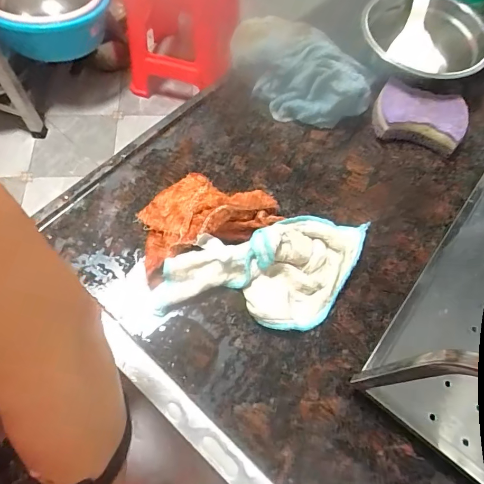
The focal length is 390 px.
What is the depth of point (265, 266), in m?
0.337
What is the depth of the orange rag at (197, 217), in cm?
37.8
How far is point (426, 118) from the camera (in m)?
0.438
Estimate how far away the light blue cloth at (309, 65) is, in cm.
45.0
